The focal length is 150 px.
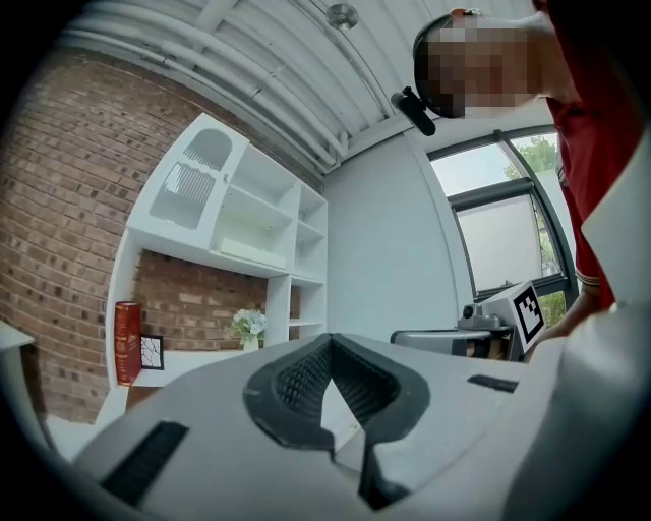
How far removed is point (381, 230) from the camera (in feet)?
3.922

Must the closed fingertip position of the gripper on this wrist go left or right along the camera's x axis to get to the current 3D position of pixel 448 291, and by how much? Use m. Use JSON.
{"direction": "right", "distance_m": 0.746}

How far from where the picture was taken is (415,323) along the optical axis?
34.34 inches

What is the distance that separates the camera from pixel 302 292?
3.533ft

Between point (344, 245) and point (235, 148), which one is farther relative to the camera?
point (344, 245)

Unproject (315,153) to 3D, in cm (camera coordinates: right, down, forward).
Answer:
(-12.7, -116.4, 147.7)

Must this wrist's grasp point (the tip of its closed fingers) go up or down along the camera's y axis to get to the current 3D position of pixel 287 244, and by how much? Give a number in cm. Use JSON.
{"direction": "up", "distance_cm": 13.8}

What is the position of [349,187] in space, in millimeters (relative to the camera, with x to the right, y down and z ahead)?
(233, -768, 1539)

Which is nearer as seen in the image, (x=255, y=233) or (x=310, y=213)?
(x=255, y=233)

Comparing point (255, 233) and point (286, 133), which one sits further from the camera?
point (286, 133)

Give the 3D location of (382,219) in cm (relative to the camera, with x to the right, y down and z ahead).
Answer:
(46.1, -33.8, 121.6)

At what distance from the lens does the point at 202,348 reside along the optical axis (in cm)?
59.7

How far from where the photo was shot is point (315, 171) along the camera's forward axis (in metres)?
1.746

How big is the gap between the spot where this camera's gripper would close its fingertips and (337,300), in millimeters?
1175

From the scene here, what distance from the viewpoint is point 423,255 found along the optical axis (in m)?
0.959

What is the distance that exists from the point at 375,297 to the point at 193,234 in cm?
110.4

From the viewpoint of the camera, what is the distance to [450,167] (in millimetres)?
1296

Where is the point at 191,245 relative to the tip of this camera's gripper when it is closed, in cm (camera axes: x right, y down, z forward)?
(-47.9, -10.2, 32.1)

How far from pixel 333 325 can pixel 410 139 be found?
6.485 ft

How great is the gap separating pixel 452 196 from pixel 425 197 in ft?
1.437

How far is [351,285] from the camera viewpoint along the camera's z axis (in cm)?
121.4

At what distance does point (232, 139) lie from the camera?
1.923 ft

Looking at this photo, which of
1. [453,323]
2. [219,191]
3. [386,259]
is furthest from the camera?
[386,259]

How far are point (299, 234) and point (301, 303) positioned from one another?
19.31 inches

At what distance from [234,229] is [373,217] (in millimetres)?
1069

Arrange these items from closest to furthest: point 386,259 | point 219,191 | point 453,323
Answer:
point 219,191, point 453,323, point 386,259

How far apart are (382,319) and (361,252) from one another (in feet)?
1.781
